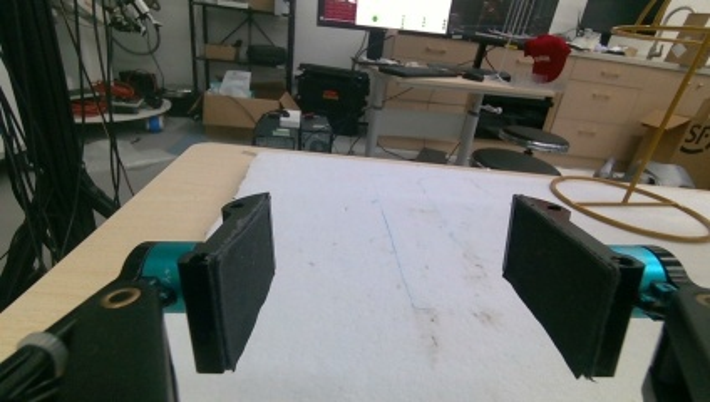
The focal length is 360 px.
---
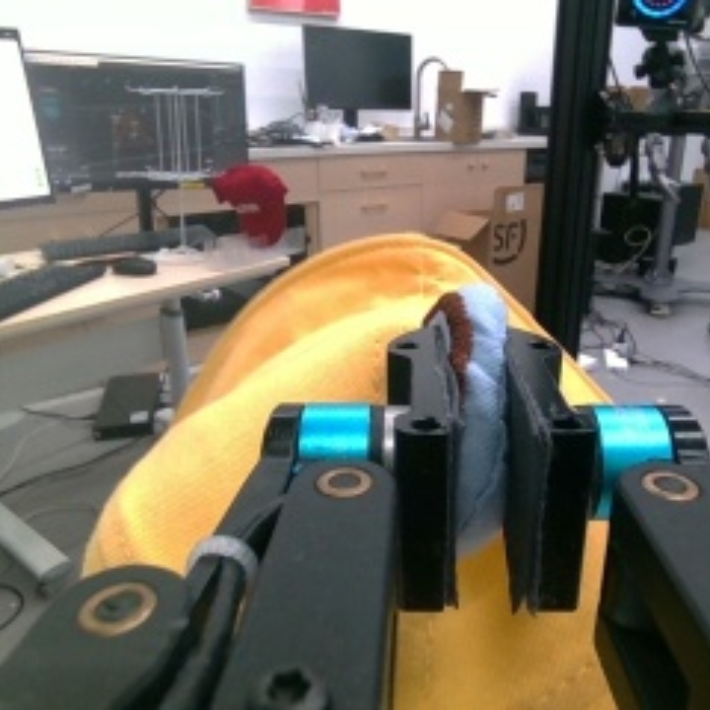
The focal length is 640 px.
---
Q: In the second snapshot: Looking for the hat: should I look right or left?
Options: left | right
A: left
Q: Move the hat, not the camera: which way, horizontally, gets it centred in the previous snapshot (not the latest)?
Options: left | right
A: left
